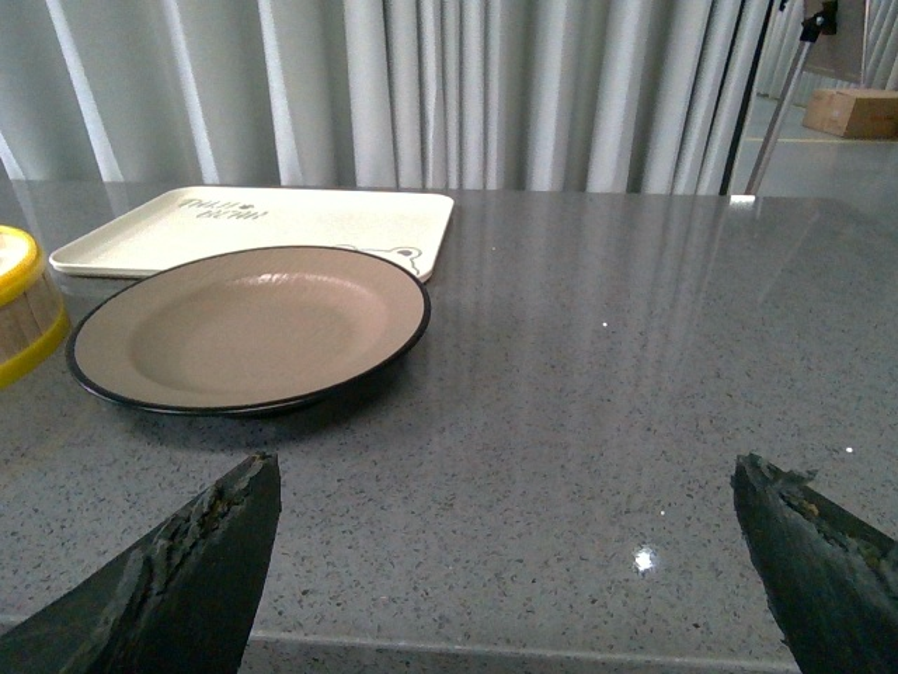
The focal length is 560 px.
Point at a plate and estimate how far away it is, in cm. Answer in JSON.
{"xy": [257, 330], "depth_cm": 40.6}
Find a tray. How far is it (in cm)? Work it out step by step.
Location: (191, 223)
Edges: (94, 231), (442, 234)
Apparent size = √((442 − 94)² + (234 − 231)²) = 348 px
Actual size ≈ 38.1 cm
Distance from the camera = focal length × actual size ÷ apparent size = 560 × 38.1 ÷ 348 = 61.3 cm
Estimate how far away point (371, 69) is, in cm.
71.4
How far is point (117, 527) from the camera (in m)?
0.274
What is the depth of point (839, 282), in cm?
52.6
